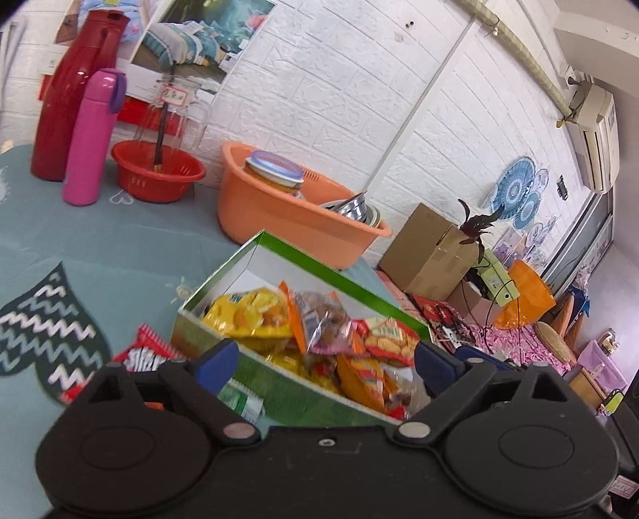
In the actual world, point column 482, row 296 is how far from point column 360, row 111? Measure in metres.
0.74 metres
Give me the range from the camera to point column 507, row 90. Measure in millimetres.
687 millimetres
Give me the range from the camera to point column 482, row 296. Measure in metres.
0.95 metres
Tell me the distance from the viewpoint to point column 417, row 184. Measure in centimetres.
81 centimetres
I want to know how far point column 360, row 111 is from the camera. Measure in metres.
0.60 metres
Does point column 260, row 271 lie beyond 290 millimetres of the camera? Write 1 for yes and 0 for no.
1
